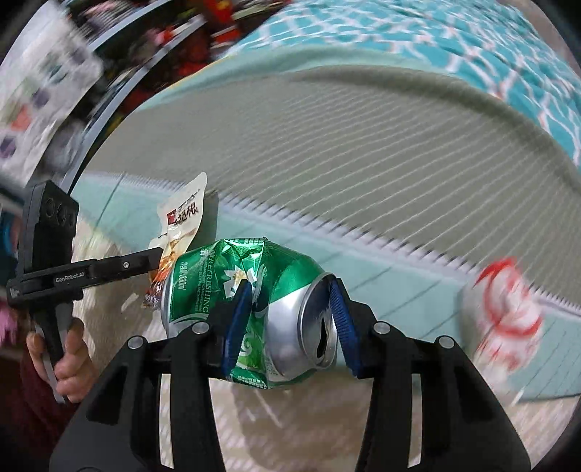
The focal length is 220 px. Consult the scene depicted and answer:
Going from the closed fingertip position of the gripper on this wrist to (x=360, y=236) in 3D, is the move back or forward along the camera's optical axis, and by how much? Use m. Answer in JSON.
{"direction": "forward", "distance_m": 0.035}

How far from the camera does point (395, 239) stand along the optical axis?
15.6 centimetres

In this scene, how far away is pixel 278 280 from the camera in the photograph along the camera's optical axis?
0.353ft

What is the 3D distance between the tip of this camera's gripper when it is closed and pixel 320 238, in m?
0.06

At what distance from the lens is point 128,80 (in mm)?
761

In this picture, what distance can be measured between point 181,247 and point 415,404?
0.23 m

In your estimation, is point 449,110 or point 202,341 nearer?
point 202,341

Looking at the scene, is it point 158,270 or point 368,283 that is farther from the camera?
point 158,270

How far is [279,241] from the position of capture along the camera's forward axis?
7.12 inches

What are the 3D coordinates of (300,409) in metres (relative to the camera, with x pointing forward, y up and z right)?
(0.124, -0.125, 0.007)

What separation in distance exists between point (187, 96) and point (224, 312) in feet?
1.54

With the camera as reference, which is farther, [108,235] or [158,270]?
[108,235]

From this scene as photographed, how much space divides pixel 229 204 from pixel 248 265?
4.33 inches

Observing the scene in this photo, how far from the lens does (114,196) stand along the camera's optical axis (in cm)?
29.2

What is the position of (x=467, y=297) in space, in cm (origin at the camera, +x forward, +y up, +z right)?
(12.2, -4.7, 13.1)

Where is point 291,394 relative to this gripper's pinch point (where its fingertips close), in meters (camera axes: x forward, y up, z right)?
(0.002, -0.077, 0.000)

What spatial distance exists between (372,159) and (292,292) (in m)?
0.15

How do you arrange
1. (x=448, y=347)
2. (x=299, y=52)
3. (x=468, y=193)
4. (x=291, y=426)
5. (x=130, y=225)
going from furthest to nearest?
(x=299, y=52) → (x=130, y=225) → (x=468, y=193) → (x=291, y=426) → (x=448, y=347)

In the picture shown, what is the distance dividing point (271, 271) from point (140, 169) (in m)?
0.32

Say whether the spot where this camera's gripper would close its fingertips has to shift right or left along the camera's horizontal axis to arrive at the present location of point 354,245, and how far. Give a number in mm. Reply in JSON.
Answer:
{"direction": "right", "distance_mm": 47}

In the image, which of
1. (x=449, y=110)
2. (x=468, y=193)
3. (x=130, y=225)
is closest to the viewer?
(x=468, y=193)

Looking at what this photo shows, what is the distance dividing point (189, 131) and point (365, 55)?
29.1 cm

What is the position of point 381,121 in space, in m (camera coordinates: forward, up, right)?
(0.204, 0.121, 0.098)

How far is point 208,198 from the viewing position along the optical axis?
22.2 cm

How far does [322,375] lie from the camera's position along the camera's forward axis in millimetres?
131

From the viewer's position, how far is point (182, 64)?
1.12 m

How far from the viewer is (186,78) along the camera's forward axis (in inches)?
17.33
